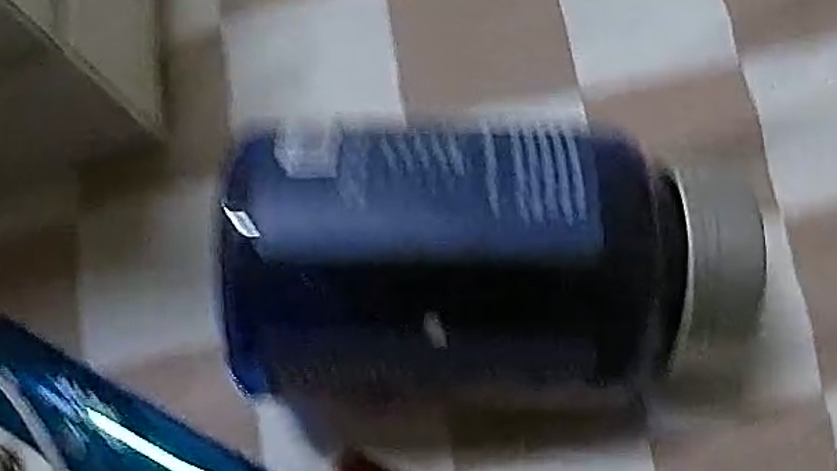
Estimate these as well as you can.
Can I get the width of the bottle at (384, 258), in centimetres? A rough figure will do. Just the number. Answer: 4
